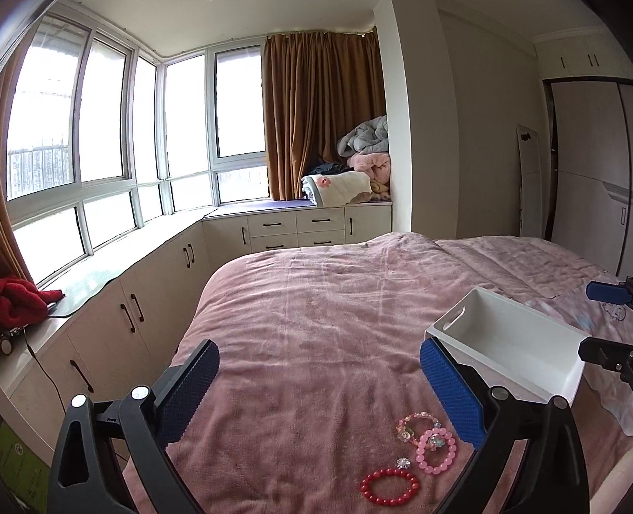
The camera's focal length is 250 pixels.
* **which farther the spot at column 378, row 369 vs the spot at column 261, row 241:** the spot at column 261, row 241
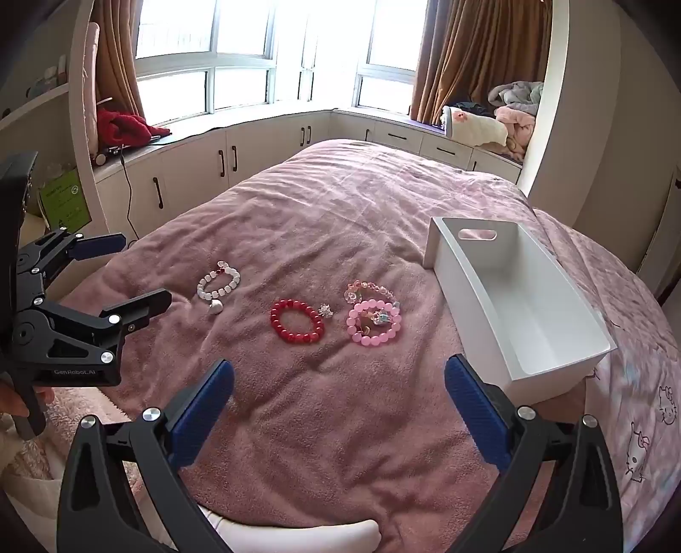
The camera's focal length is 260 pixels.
* **which farther the spot at column 287, row 223 vs the spot at column 467, row 124:** the spot at column 467, row 124
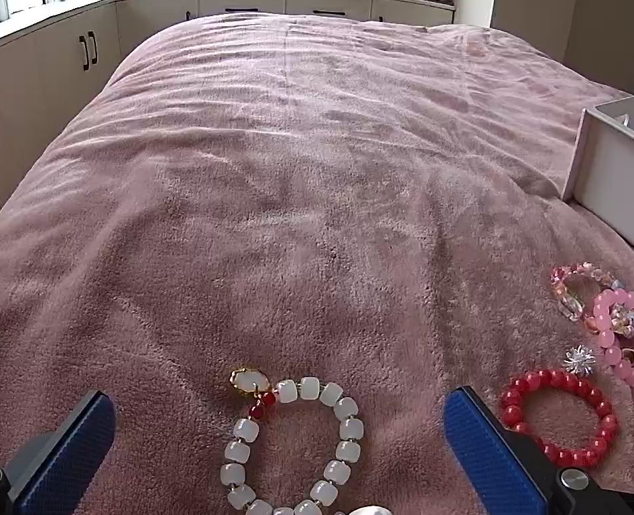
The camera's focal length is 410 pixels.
* **which farther the spot at column 3, row 7 vs the spot at column 144, row 69:** the spot at column 3, row 7
